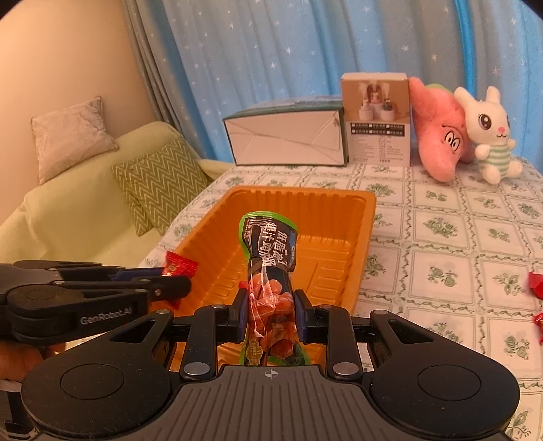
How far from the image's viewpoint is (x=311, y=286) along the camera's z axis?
0.948 ft

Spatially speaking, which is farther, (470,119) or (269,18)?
(269,18)

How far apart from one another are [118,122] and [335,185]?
138.8 centimetres

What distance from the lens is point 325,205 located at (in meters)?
0.325

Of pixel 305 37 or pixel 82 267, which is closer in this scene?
pixel 82 267

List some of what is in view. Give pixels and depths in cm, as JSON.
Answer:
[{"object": "long green-edged snack pack", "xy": [271, 244], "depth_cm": 15.5}]

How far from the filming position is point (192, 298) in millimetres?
295

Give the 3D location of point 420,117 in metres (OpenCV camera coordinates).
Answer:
(0.296, -0.230, 0.399)

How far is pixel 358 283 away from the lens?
7.83 inches

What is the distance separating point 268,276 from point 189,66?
128.1 centimetres

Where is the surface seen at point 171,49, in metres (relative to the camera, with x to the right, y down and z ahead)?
(-0.523, -0.983, 1.002)

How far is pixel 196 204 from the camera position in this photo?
0.500 m

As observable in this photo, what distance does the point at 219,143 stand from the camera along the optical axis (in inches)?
49.86

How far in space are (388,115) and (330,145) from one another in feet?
0.442

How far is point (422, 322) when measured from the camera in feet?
0.701

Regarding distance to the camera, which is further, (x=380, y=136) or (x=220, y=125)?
(x=220, y=125)

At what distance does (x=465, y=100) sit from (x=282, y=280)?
48.5cm

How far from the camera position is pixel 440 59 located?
0.397 m
